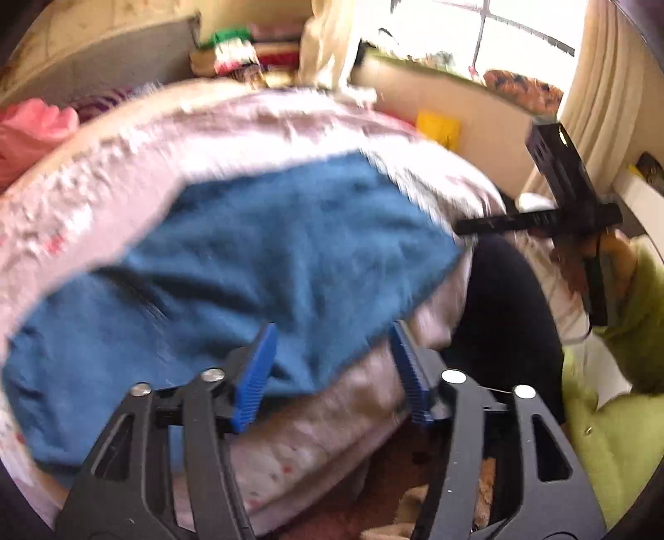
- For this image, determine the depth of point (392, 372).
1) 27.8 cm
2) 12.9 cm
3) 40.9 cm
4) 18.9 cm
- 4) 18.9 cm
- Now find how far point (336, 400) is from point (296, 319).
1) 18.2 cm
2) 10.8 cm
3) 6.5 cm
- 3) 6.5 cm
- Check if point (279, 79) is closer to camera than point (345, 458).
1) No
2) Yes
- 1) No
